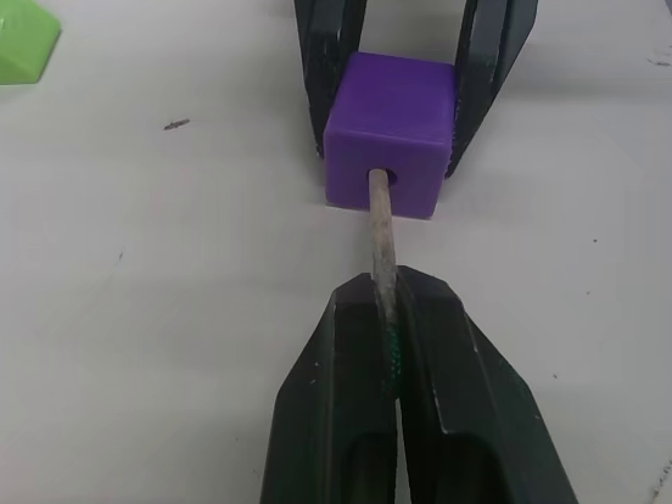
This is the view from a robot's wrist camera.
Of the surface at (498, 195) and the surface at (429, 363), which sits deeper in the scene?
=> The surface at (498, 195)
When you look at this photo, can you tell me which of the two, the surface at (156, 132) or the surface at (486, 87), is positioned farther away from the camera that took it?
=> The surface at (156, 132)
How much distance separates the camera from the surface at (522, 311)?
=> ~11.3 centimeters
Give an estimate of the distance between the surface at (522, 311) and the surface at (486, 87).
=> ~5.3 centimeters
Estimate the distance between the camera and the surface at (625, 435).
=> ~9.9 centimeters
